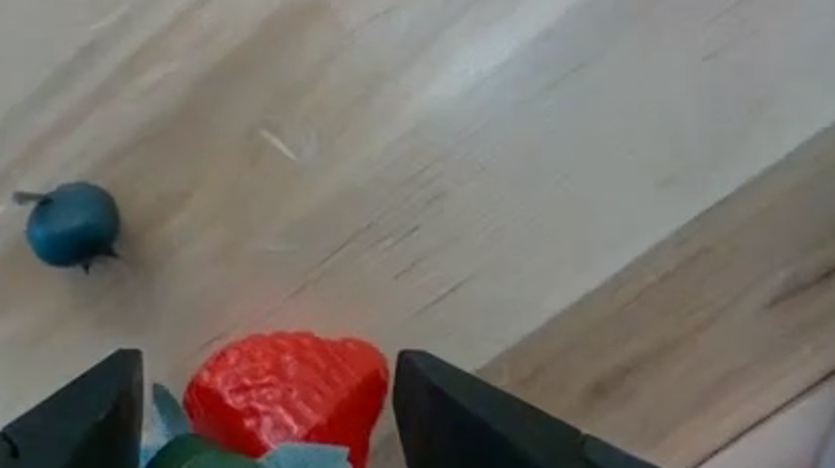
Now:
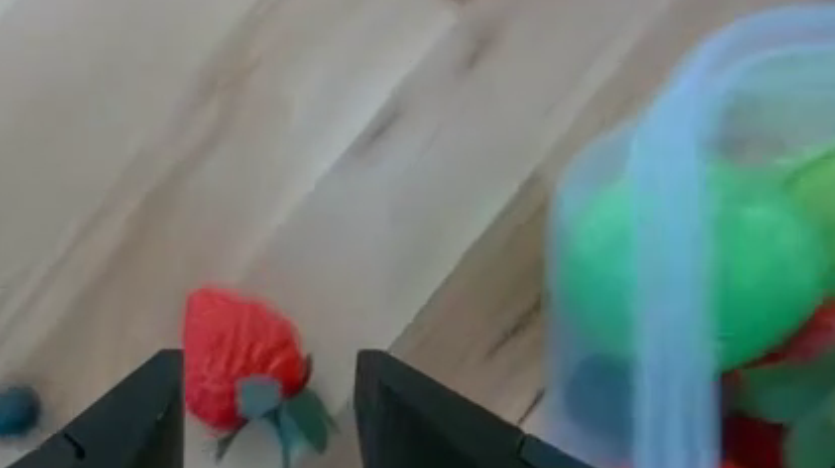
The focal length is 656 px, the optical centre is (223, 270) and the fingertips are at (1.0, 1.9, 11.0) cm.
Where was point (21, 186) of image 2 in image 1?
out of view
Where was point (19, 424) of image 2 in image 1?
[87, 243]
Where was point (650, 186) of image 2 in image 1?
out of view
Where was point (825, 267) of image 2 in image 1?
out of view
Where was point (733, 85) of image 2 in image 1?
out of view
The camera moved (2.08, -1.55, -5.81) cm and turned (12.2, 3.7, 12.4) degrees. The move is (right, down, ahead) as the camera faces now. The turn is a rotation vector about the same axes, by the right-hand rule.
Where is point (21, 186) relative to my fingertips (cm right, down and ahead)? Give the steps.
Same point in image 1: out of view, so can't triangulate
Estimated depth ≈ 17.2 cm
Right of the camera = (x − centre x) × depth / focal length = (21 − 223) × 17.2 / 656 = -5.3 cm
Down from the camera = (y − centre y) × depth / focal length = (186 − 270) × 17.2 / 656 = -2.2 cm
Offset = (right, down, depth) − fingertips = (-5.3, -2.2, 17.2) − (1.0, 1.9, 11.0) = (-6.3, -4.1, 6.2) cm
Between the fingers? no
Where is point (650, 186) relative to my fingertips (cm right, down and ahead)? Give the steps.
Same point in image 1: out of view, so can't triangulate
Estimated depth ≈ 11.9 cm
Right of the camera ≈ 7.9 cm
Down from the camera ≈ -1.5 cm
Offset = (right, down, depth) − fingertips = (7.9, -1.5, 11.9) − (1.0, 1.9, 11.0) = (6.9, -3.4, 0.9) cm
Between the fingers? no
